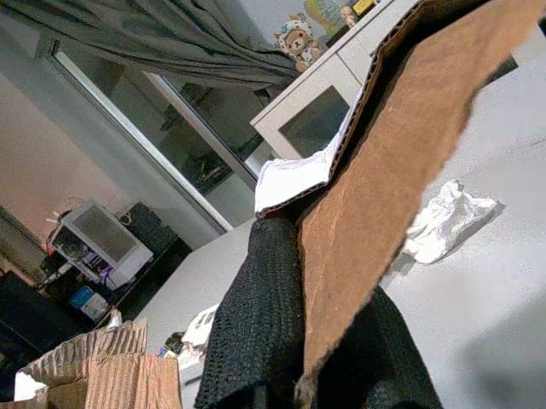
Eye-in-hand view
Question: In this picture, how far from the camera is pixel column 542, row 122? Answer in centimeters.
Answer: 33.7

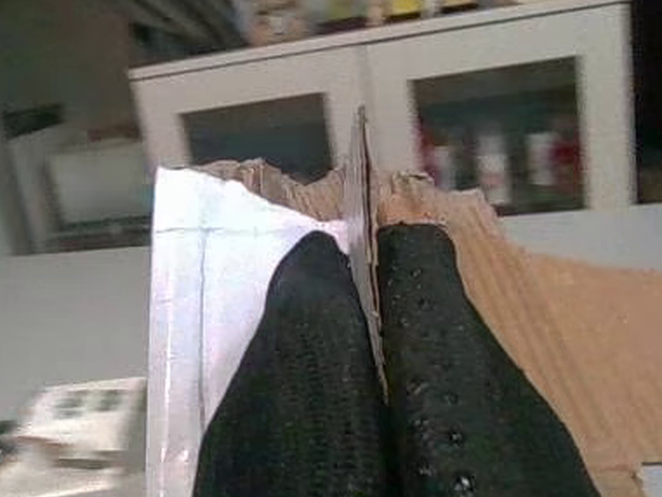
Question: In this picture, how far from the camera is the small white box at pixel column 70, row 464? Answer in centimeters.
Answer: 34.9

